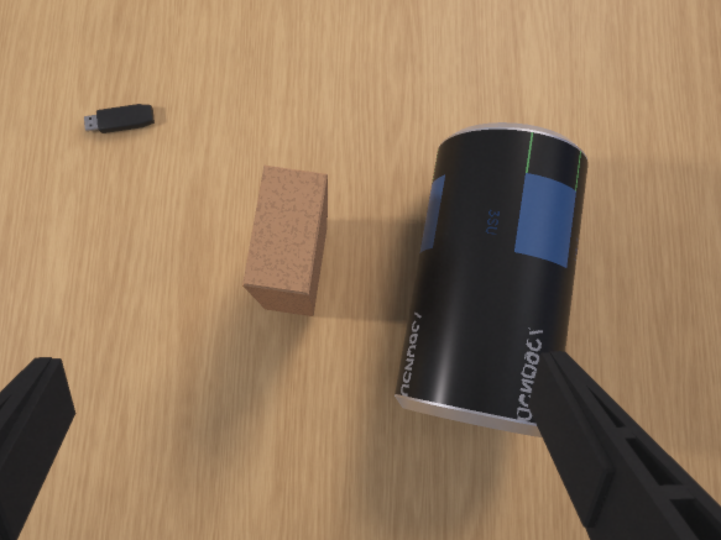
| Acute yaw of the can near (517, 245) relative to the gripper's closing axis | 78° |
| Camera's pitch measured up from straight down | 11° |
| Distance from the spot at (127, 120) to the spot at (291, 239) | 0.14 m |
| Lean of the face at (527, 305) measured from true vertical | 79° |
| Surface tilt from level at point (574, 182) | 41° |
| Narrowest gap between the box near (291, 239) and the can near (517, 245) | 0.04 m |
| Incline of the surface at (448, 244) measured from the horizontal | 50° |
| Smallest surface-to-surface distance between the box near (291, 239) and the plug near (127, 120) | 0.08 m |
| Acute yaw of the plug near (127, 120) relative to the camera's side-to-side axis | 10° |
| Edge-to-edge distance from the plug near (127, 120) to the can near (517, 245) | 0.14 m |
